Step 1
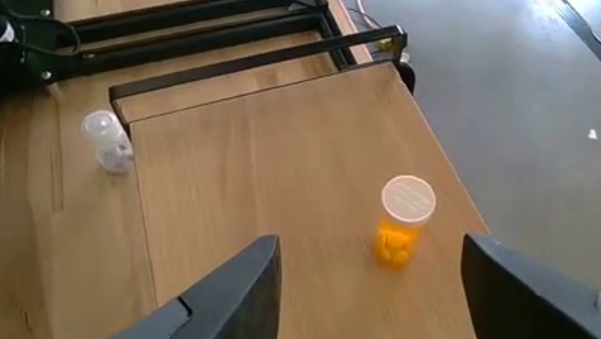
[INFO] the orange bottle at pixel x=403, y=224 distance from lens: 229 millimetres
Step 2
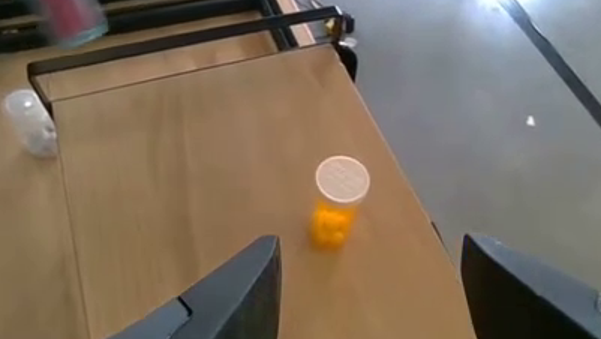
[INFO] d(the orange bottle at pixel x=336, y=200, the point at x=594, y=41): 2091 millimetres
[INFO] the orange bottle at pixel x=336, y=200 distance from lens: 226 millimetres
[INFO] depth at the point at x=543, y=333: 71 millimetres
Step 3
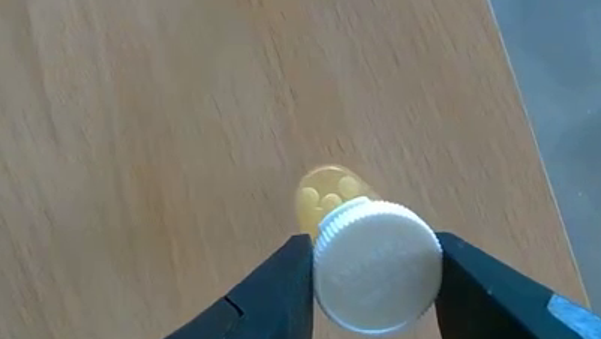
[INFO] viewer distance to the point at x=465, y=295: 83 millimetres
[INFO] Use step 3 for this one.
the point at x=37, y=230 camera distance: 150 millimetres
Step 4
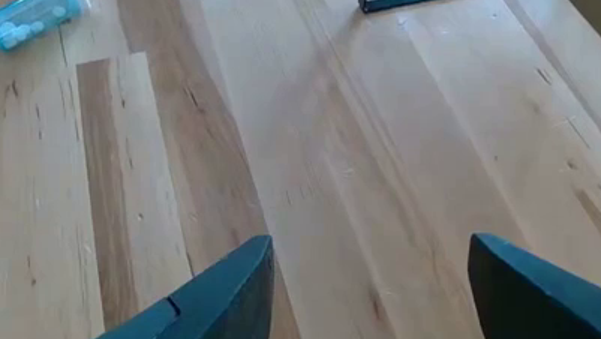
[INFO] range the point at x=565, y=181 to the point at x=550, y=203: 20 millimetres
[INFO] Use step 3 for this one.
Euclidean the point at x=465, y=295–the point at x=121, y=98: 116 millimetres
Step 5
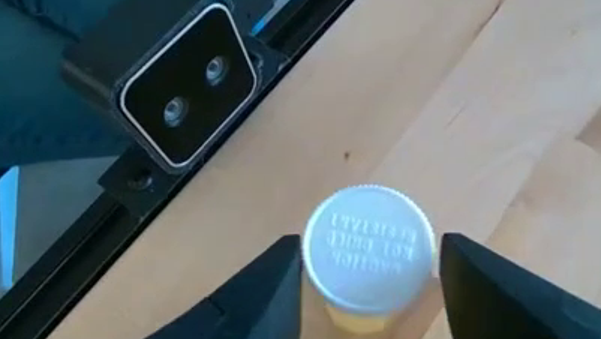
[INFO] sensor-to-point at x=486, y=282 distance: 79 millimetres
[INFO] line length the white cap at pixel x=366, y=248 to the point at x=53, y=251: 120 millimetres
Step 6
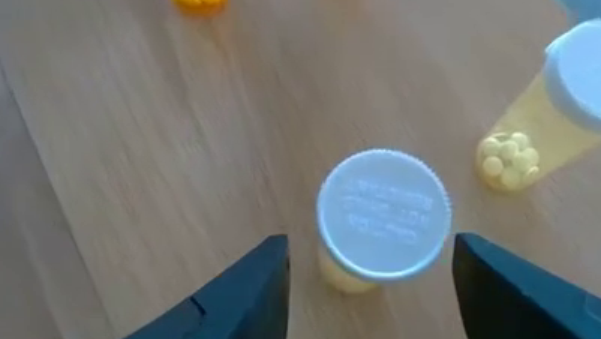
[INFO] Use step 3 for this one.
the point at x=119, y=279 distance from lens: 153 millimetres
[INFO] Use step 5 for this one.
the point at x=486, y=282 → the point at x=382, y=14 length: 140 millimetres
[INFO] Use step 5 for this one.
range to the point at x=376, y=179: 164 millimetres
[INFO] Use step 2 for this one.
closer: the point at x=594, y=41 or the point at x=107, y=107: The point at x=107, y=107
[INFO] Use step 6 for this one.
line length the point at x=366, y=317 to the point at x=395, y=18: 107 millimetres
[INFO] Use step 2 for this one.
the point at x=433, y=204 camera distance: 1434 millimetres
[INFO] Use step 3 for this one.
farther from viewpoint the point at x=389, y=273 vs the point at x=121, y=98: The point at x=121, y=98
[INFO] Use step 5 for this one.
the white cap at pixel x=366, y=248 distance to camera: 94 millimetres
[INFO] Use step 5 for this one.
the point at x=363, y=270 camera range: 93 millimetres
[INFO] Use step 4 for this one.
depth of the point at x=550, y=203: 271 millimetres
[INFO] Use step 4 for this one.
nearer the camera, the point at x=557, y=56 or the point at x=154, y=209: The point at x=154, y=209
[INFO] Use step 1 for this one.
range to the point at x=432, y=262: 277 millimetres
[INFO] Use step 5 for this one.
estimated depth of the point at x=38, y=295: 162 millimetres
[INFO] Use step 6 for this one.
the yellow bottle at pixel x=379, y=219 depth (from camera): 96 millimetres
